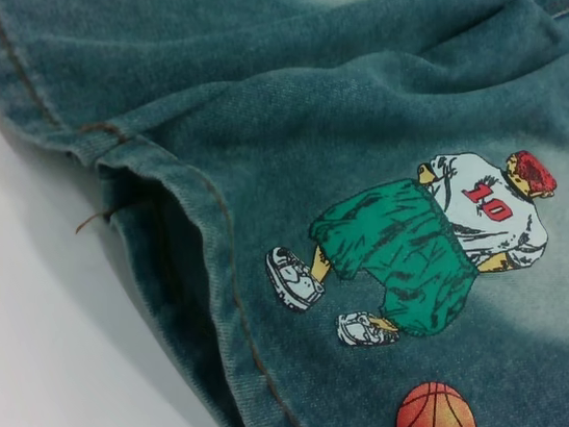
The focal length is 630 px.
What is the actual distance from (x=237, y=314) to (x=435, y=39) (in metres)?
0.173

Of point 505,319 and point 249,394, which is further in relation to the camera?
point 505,319

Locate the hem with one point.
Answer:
[215,234]

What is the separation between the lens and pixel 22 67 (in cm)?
21.4

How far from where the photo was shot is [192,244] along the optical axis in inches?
7.94

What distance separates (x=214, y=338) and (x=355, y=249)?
0.065 m

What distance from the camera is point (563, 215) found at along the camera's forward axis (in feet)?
0.954

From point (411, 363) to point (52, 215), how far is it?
0.128 metres

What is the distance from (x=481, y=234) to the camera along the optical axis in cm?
26.1

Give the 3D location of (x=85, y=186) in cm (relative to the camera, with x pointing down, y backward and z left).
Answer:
(-0.9, -20.6, 6.5)

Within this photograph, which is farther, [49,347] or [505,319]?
[505,319]

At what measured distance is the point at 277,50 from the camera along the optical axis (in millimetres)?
254

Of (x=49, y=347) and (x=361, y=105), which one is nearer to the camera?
(x=49, y=347)

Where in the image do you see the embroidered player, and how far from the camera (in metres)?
[425, 247], 0.244 metres

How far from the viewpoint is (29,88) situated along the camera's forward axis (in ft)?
0.695

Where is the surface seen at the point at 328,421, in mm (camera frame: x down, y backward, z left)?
(64, -197, -13)

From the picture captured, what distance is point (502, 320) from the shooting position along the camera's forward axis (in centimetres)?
24.6

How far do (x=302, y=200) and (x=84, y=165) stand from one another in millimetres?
80

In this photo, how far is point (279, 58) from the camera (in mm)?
254
